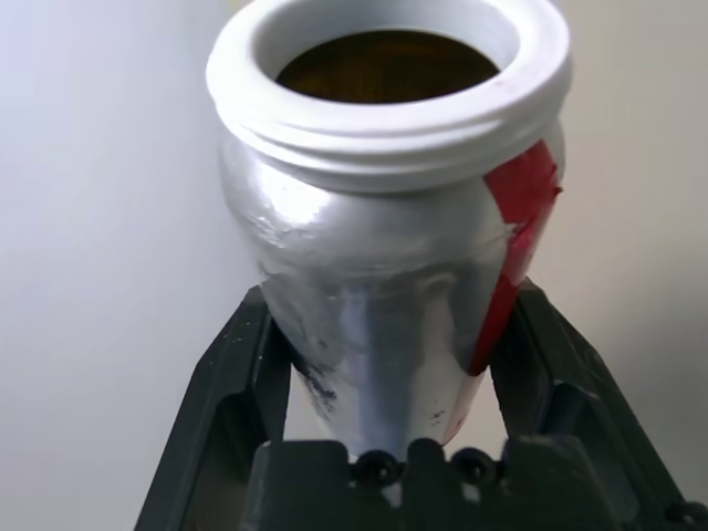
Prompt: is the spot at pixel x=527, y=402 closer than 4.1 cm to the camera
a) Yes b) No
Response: b) No

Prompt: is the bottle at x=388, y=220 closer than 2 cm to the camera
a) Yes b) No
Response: b) No

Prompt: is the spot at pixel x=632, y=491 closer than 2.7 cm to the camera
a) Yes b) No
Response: b) No

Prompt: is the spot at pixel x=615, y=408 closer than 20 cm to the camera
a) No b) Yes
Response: b) Yes

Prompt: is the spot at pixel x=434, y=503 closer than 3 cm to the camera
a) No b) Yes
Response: a) No

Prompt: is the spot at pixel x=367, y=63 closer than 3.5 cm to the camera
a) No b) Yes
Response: a) No

